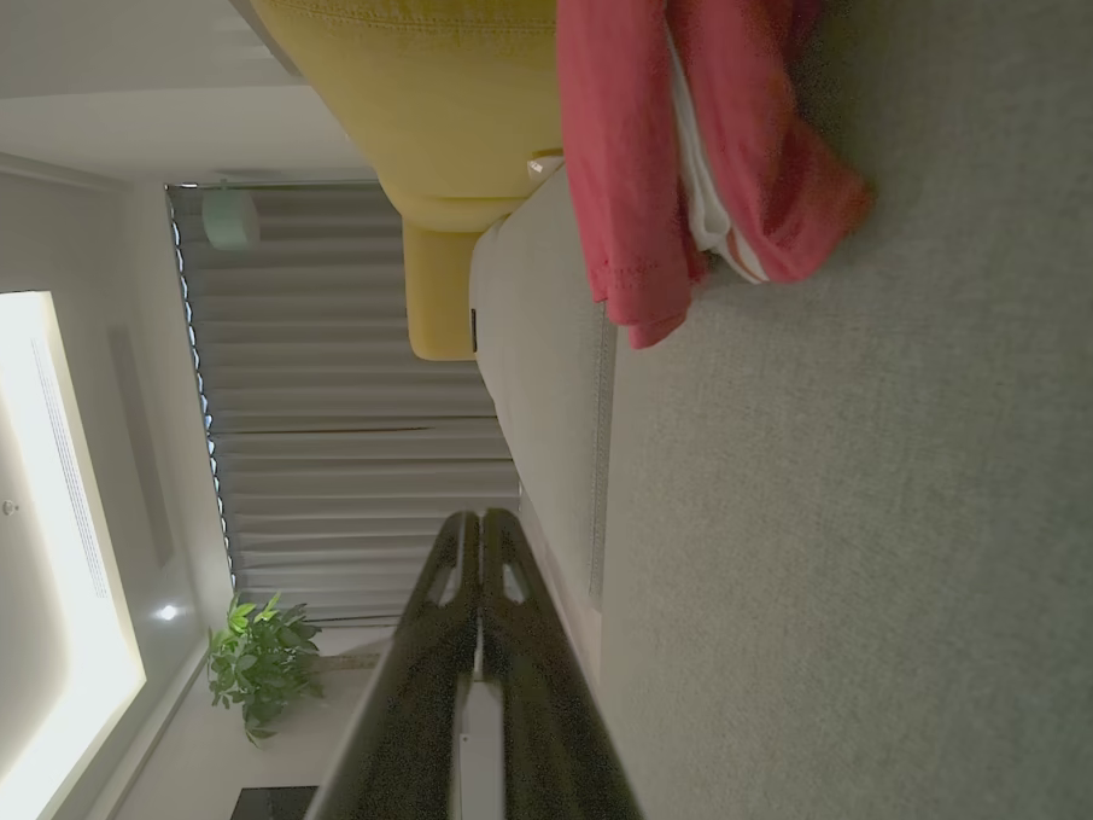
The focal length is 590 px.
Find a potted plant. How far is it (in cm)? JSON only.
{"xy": [263, 663], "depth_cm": 342.0}
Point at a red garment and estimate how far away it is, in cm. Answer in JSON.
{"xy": [666, 145], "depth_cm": 16.8}
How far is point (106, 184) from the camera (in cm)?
322.3
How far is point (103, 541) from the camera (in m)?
3.24
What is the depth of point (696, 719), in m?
0.26
